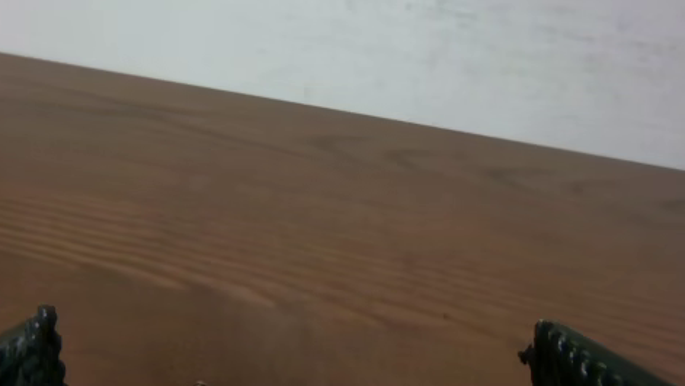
Camera-wise, the point at (495, 201) or the point at (293, 281), which is closer? Answer in a sentence.
Answer:
Of the point at (495, 201) and the point at (293, 281), the camera is closer to the point at (293, 281).
Tell me the distance between the point at (544, 360) and the point at (141, 220). Answer in a sentence.
Answer:
The distance from the point at (544, 360) to the point at (141, 220) is 335 millimetres.
Length of the straight line joining the point at (297, 5) and the point at (495, 201)? Answer in a sentence.
Answer:
In the real scene, the point at (297, 5) and the point at (495, 201) are separated by 316 millimetres, point to point.
Does the point at (141, 220) lie beyond 800 millimetres of the camera? (yes/no)
Answer:
no
Compute the depth of the point at (544, 360) in camera coordinates. Answer in a sentence.
Answer:
In camera coordinates, the point at (544, 360) has a depth of 95 millimetres.
Compare the depth of the point at (87, 128) and the point at (297, 5); which is closer to the camera? Answer in a sentence.
Answer:
From the camera's viewpoint, the closer of the point at (87, 128) and the point at (297, 5) is the point at (87, 128).
